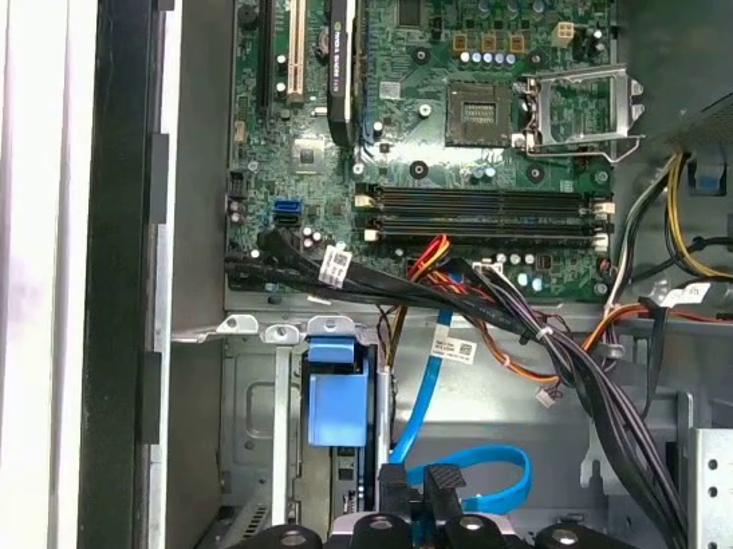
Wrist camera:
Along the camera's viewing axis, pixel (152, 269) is 0.19 m out.
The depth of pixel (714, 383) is 0.23 m.
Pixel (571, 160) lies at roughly 0.34 m from the camera.
